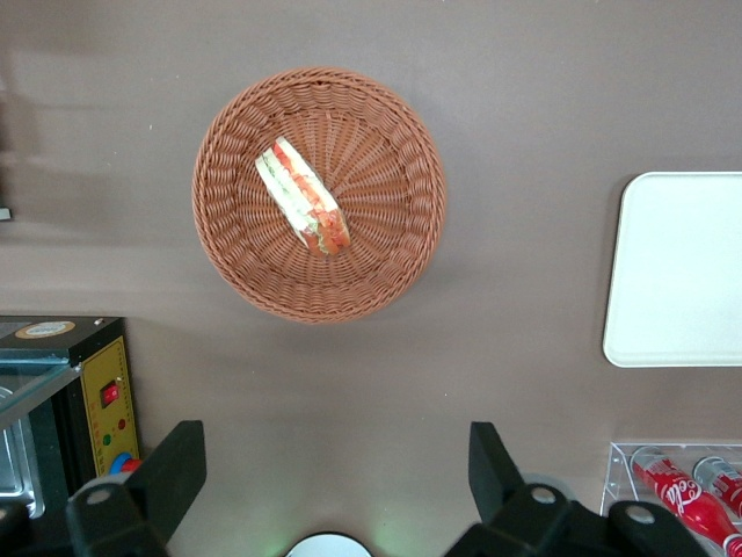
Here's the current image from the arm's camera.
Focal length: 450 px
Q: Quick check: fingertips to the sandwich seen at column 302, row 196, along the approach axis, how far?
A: ~12.7 inches
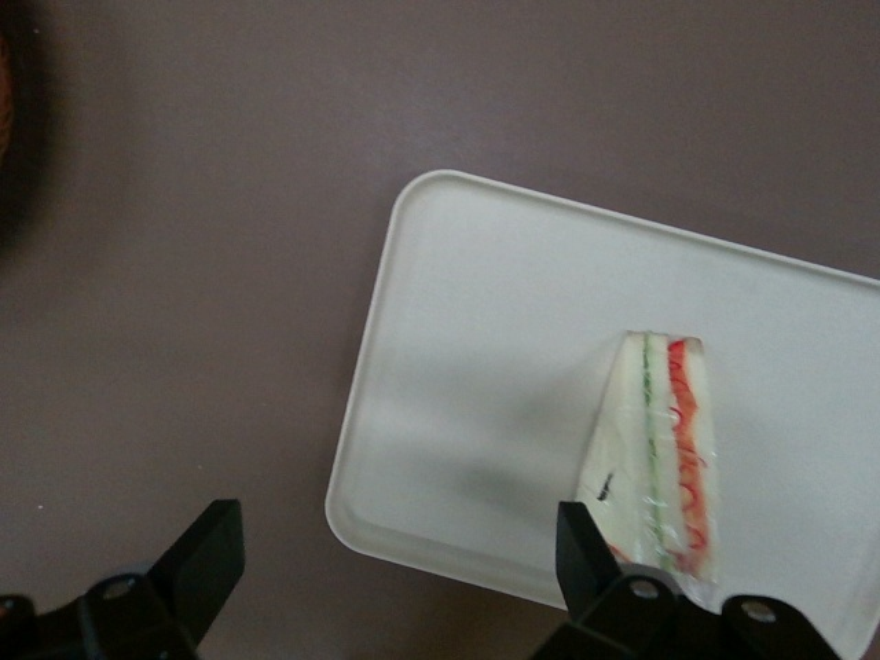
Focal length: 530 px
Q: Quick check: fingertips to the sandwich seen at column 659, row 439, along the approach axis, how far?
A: ~5.4 inches
